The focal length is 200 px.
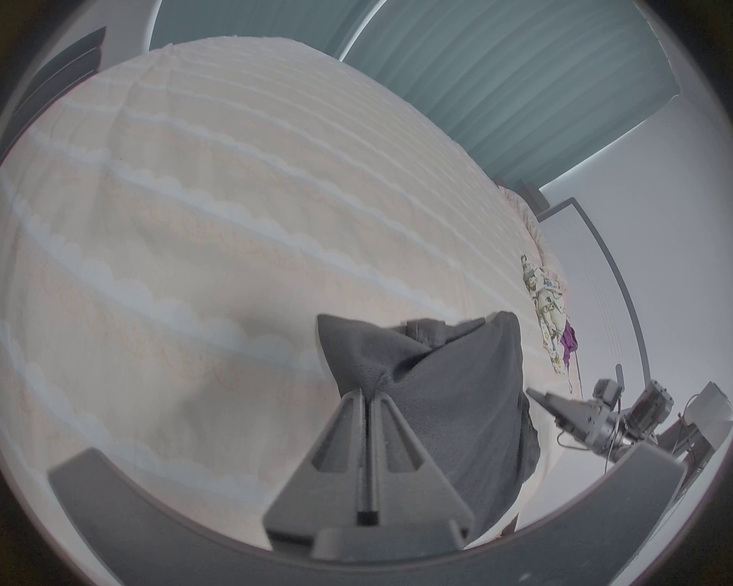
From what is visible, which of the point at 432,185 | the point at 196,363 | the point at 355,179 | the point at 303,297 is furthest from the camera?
the point at 432,185

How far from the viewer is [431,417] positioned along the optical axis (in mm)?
123

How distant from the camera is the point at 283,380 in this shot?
0.323 feet

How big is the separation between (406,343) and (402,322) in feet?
0.112

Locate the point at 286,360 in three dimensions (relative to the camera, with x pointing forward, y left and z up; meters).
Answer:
(0.103, 0.045, -0.038)

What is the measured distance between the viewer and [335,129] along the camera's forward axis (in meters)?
0.227

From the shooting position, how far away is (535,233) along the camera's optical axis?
872mm

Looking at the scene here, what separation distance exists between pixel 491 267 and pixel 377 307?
1.010 feet

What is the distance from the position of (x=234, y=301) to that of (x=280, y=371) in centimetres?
4.7

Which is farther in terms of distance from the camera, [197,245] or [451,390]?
[451,390]

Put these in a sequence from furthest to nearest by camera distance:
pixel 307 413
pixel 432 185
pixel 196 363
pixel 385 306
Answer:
pixel 432 185 → pixel 385 306 → pixel 307 413 → pixel 196 363

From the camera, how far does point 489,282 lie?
30.6cm

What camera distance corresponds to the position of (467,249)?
29.9cm

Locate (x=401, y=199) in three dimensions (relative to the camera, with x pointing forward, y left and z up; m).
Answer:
(0.238, -0.045, 0.120)

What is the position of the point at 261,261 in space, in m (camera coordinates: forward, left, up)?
(0.115, 0.066, 0.020)

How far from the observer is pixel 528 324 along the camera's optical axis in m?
0.371

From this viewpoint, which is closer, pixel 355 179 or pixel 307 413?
pixel 307 413

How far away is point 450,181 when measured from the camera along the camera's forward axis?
41.2 centimetres

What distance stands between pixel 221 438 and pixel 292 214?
5.92 inches

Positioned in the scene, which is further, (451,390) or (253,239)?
(451,390)

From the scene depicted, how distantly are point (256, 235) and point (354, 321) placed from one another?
0.086 meters

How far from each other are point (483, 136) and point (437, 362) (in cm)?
163.9

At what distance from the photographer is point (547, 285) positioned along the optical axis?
1.460 feet
